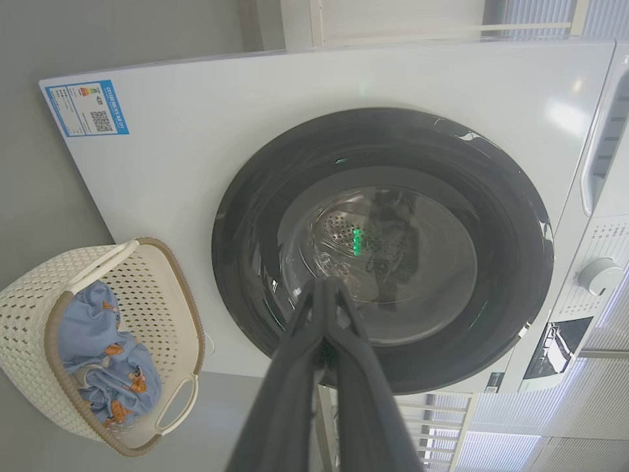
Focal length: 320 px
extra depth of the dial at (599,276) over point (50,376) = 6 cm
which farther point (598,17) or point (64,195) = point (598,17)
which farther point (448,21) or point (234,248) = point (448,21)
